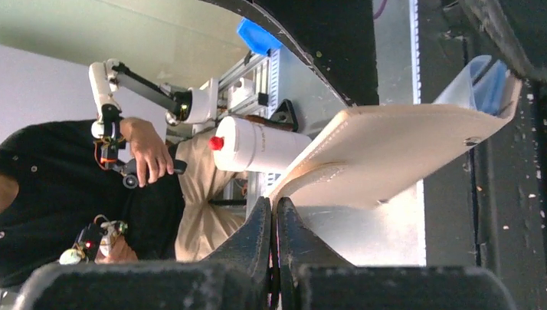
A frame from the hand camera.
**Question:** Of the person at [65, 176] and the spot at pixel [312, 38], which lies nearer to the camera? Reply in plain English.
**Answer:** Between the person at [65, 176] and the spot at pixel [312, 38], the lens is nearest to the spot at pixel [312, 38].

**Question:** Does the spot at pixel [545, 285] appear deeper in the image than the spot at pixel [73, 166]? Yes or no?
**Answer:** No.

**Question:** What is the depth value of the spot at pixel [20, 136]? Reply in plain English.
**Answer:** Seen from the camera, the spot at pixel [20, 136] lies at a depth of 93.1 cm.

